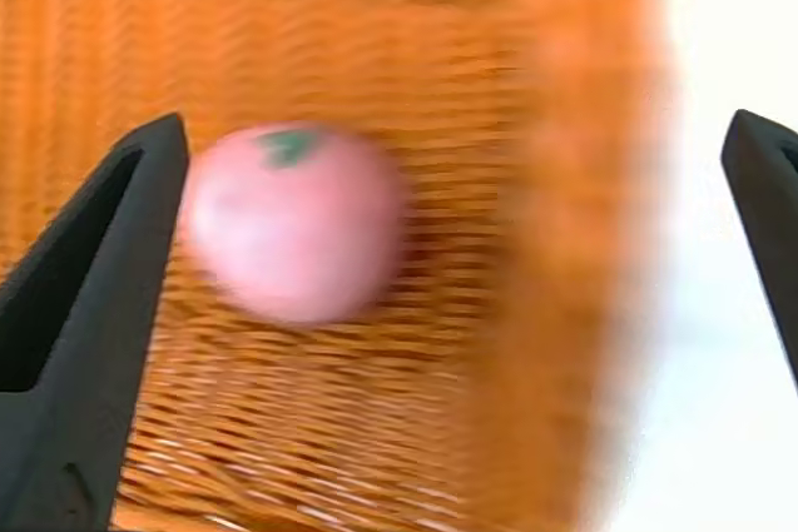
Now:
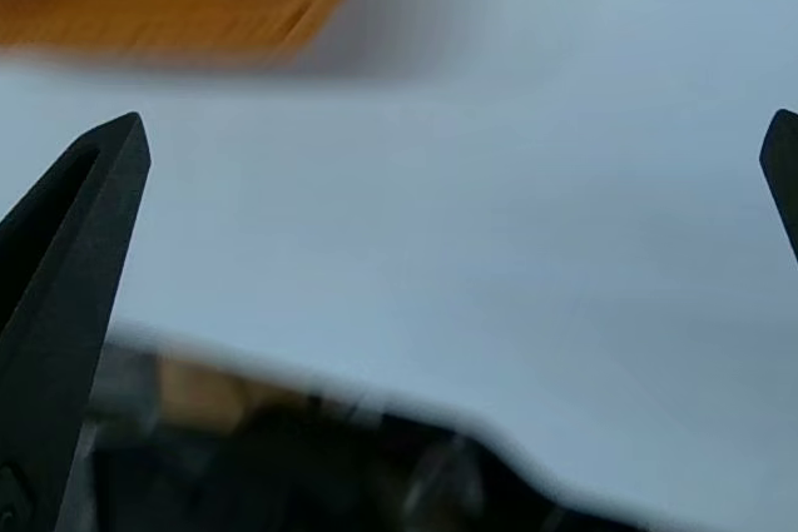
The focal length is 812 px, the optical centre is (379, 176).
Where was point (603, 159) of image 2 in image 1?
out of view
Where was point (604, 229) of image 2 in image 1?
out of view
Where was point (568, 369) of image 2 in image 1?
out of view
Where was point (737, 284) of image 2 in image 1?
out of view
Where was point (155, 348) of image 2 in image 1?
out of view
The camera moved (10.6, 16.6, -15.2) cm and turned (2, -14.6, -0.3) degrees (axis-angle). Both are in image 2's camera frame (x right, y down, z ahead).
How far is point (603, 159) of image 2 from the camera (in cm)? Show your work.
Same point in image 1: out of view, so can't triangulate
Depth by eye ≈ 36.3 cm
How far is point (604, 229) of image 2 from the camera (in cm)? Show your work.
Same point in image 1: out of view, so can't triangulate
Depth by eye ≈ 36.4 cm
